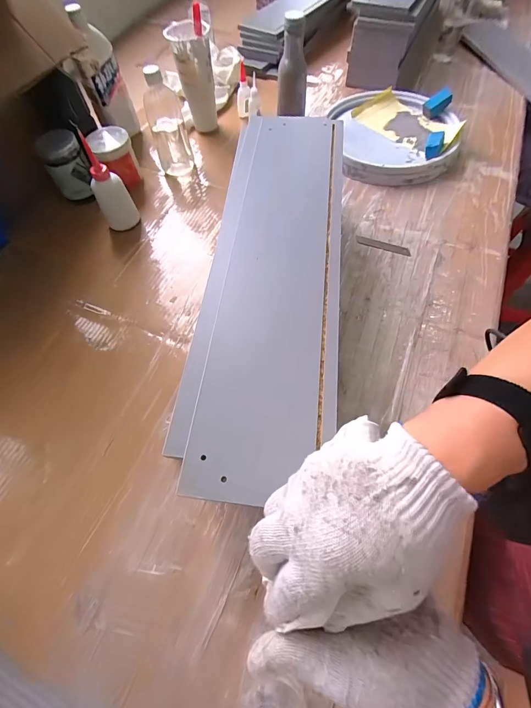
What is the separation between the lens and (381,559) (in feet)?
0.572

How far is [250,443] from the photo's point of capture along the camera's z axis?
78.8cm

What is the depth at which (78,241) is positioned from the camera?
73.7 cm

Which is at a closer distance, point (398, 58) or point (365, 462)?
point (365, 462)

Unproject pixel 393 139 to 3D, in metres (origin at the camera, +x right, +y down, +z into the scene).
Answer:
(0.285, -0.475, 0.737)

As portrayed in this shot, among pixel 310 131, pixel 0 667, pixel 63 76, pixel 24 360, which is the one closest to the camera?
pixel 0 667

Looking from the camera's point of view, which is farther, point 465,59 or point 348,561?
point 465,59

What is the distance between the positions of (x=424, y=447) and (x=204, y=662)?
331 mm

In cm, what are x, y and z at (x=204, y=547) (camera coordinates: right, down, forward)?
(-7.2, 23.0, 39.5)

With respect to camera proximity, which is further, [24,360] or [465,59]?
[465,59]

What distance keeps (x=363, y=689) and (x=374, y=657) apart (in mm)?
16

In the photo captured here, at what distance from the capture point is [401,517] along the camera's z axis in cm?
18.0

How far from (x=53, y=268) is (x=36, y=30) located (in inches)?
16.53

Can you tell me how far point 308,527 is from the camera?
0.193 m

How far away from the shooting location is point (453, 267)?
1.879 feet

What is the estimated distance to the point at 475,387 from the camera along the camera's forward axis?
0.212 meters

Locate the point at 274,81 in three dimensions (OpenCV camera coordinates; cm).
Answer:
(2.4, -78.1, 95.1)

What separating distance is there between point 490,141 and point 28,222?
39.79 inches

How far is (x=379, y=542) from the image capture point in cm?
17.6

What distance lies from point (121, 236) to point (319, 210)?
394mm

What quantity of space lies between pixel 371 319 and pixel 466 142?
0.552m

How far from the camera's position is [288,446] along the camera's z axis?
785mm

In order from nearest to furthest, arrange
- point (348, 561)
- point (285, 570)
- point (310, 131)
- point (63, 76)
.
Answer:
1. point (348, 561)
2. point (285, 570)
3. point (310, 131)
4. point (63, 76)
